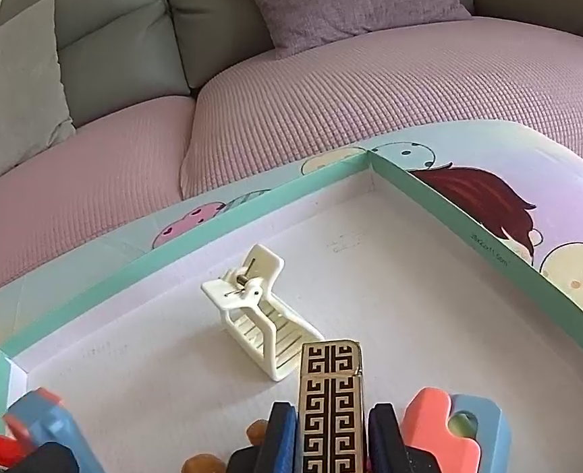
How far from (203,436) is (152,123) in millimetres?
599

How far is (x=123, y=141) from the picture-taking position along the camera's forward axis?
0.586 metres

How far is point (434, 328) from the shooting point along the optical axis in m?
0.184

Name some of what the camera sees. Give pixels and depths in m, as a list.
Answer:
- gold-and-black patterned rectangular case [331,458]: 0.099 m
- tray [459,229]: 0.205 m
- orange-and-blue box [456,448]: 0.116 m

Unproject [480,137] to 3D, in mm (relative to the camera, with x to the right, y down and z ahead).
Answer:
(155, -89, 319)

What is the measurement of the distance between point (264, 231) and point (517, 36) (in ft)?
2.000

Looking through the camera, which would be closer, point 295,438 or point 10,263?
point 295,438

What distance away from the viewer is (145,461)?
16.8 cm

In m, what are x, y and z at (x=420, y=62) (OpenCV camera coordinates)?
(0.166, -0.243, 0.511)

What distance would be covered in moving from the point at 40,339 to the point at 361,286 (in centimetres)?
21.1

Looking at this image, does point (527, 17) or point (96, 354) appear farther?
point (527, 17)

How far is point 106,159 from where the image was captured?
1.776ft

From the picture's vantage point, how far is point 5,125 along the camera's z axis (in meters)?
0.679

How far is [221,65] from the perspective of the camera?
83.9cm

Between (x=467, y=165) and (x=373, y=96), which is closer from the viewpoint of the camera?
(x=467, y=165)

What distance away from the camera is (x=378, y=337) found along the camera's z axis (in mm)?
189

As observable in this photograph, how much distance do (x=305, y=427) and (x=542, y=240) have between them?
175 mm

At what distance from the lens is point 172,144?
1.942 ft
